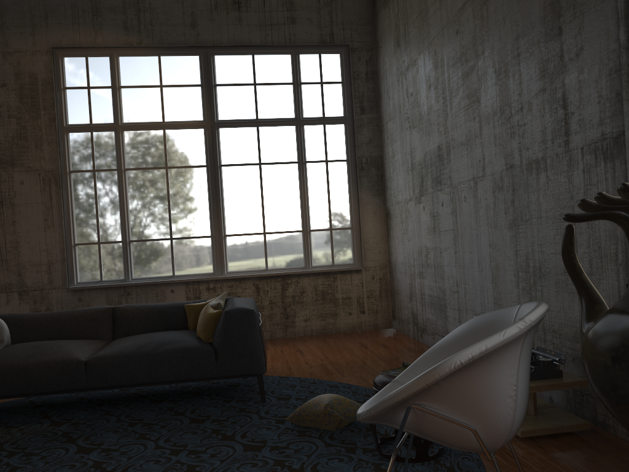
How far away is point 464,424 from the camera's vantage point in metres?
1.99

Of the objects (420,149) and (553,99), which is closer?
(553,99)

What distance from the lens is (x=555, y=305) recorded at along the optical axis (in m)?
4.00

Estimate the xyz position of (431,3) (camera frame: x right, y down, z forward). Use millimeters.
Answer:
(1285, -2740, 5981)

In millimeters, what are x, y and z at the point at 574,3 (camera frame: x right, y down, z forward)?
(1703, -1637, 3565)

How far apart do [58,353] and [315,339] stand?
3847 millimetres

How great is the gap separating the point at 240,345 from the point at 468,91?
319cm

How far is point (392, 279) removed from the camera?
816 centimetres

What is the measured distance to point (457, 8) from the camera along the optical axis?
5.32m

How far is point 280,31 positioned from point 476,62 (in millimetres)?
3988

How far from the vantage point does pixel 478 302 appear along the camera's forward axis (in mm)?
5284

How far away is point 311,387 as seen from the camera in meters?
5.09

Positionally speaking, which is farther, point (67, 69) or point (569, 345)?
point (67, 69)

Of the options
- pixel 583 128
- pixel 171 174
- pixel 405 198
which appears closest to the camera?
pixel 583 128

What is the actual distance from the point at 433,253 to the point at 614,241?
3093 mm

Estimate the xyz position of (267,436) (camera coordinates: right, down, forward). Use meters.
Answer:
(-0.33, 1.28, 3.82)

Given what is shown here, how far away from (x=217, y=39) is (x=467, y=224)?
190 inches

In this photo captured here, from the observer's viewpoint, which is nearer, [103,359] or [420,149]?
[103,359]

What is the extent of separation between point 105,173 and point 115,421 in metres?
4.44

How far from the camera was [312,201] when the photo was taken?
8.24 metres

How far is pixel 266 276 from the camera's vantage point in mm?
8064

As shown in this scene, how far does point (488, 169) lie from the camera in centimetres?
492

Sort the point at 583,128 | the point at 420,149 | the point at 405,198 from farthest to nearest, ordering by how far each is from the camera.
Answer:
the point at 405,198
the point at 420,149
the point at 583,128
